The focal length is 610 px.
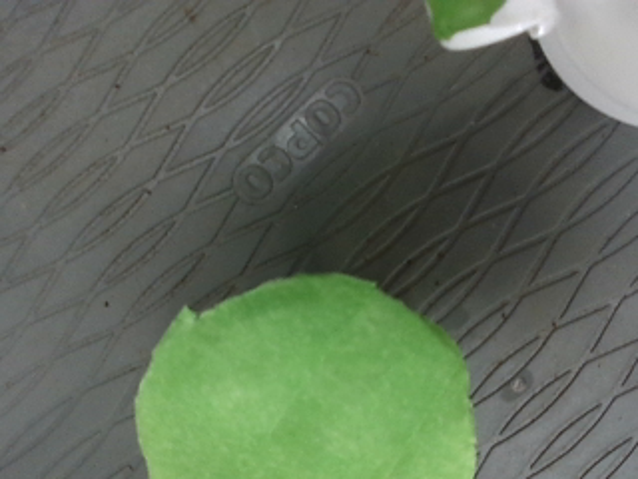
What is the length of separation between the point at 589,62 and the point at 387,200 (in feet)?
0.161

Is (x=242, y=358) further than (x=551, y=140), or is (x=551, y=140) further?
(x=551, y=140)

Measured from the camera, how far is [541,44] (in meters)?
0.138

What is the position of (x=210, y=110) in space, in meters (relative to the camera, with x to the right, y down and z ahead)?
(-0.027, -0.029, 0.140)

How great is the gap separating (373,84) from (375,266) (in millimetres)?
41

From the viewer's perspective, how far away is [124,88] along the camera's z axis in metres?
0.140

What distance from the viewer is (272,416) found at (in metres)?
0.100

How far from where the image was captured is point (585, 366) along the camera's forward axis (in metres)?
0.136

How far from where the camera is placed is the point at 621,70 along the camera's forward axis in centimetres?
11.5

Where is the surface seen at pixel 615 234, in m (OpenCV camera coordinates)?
(0.064, -0.001, 0.137)

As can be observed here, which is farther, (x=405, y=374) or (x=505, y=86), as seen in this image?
(x=505, y=86)

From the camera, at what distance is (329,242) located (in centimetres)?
13.9

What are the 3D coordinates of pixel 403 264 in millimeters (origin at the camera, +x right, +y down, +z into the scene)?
(17, 6, 138)

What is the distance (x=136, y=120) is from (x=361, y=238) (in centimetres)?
5.8

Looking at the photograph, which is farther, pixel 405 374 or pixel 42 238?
pixel 42 238

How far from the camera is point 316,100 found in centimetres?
13.9

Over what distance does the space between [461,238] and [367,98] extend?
0.125ft

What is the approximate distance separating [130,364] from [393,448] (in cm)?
6.8

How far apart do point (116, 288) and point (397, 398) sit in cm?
7.3

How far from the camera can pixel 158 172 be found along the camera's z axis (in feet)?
0.457

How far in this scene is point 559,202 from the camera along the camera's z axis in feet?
0.452
